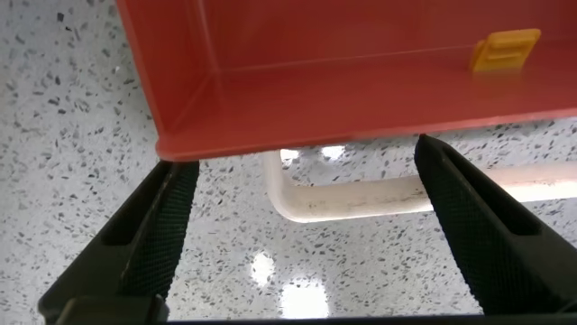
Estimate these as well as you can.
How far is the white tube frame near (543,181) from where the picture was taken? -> About 14.8 cm.
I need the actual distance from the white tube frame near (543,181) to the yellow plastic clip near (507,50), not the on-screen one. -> About 8.8 cm.
